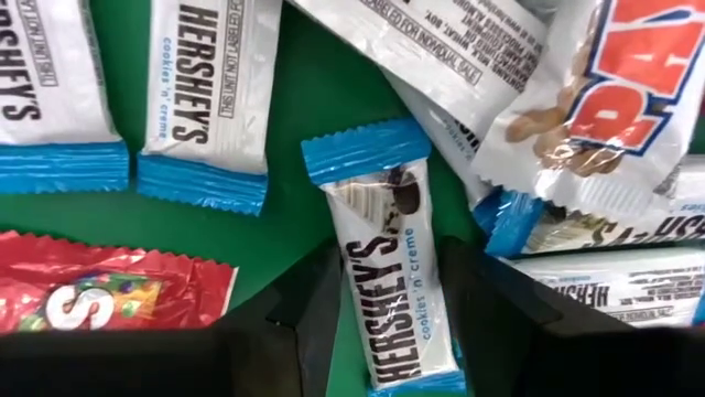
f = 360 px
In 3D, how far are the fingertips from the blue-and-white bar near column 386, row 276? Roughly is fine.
9 mm
